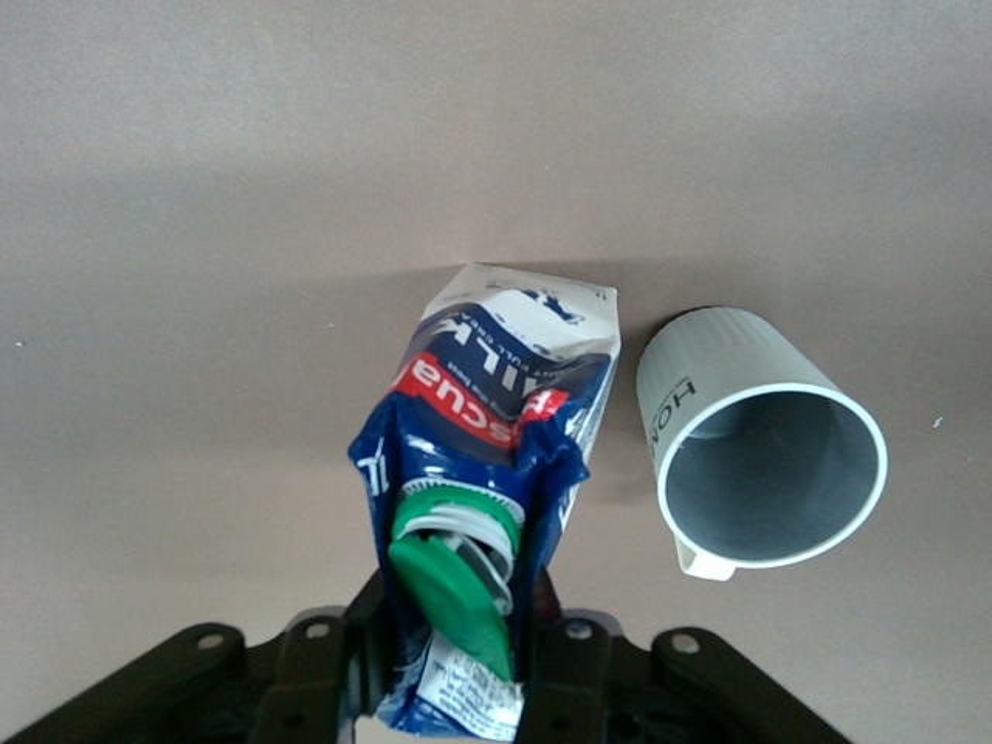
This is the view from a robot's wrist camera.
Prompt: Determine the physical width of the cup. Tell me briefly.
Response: That'd be about 3.0 inches.

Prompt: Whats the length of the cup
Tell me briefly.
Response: It's about 4.4 inches long.

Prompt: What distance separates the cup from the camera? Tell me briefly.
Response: About 11.4 inches.

